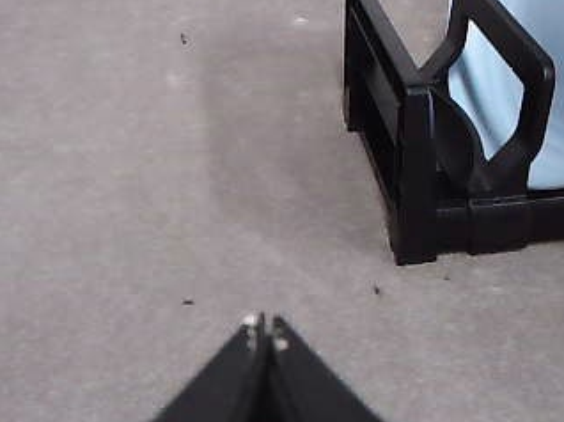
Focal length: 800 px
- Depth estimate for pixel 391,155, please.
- It's about 33.2 cm away.
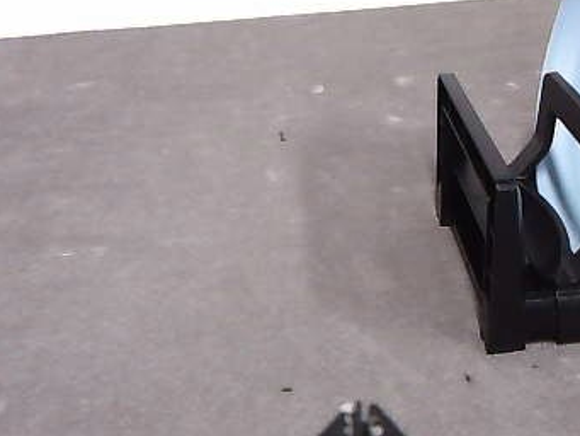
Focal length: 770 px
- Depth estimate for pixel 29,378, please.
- It's about 33.1 cm away.
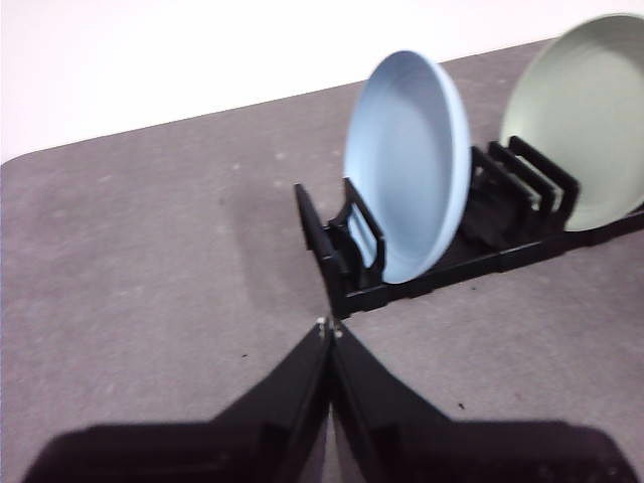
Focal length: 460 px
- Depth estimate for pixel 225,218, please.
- It's about 55.8 cm away.
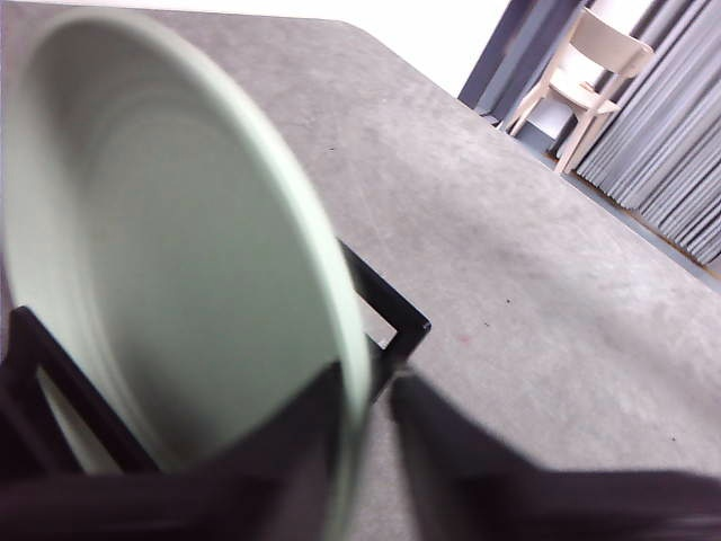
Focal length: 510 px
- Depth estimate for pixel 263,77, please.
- It's about 60.4 cm away.
